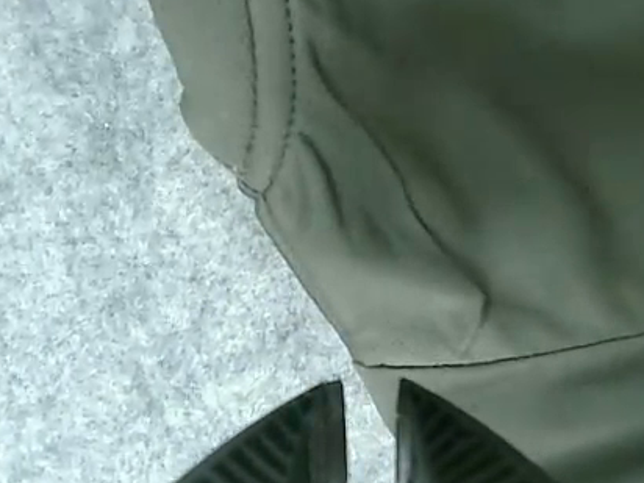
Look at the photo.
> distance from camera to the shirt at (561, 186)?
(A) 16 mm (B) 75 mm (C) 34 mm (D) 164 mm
(D) 164 mm
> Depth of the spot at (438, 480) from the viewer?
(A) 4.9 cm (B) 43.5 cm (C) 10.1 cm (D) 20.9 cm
(C) 10.1 cm
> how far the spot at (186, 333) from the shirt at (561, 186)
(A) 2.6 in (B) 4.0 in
(B) 4.0 in
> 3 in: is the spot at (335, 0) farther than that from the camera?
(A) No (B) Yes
(B) Yes
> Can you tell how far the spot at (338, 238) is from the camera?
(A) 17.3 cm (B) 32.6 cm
(A) 17.3 cm
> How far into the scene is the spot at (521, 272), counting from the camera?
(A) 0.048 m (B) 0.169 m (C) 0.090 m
(B) 0.169 m
